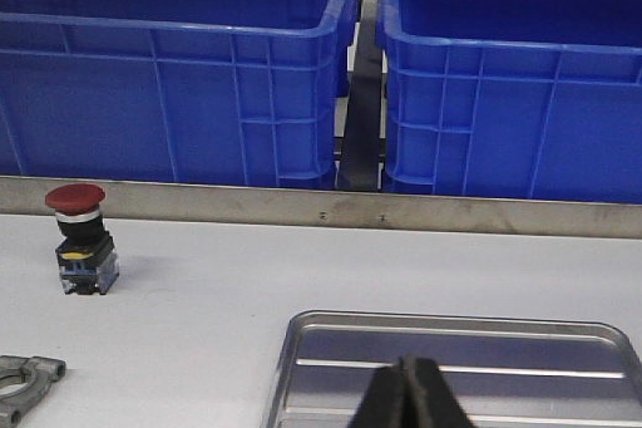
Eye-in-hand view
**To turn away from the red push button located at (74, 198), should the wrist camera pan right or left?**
right

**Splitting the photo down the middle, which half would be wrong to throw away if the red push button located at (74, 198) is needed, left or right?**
left

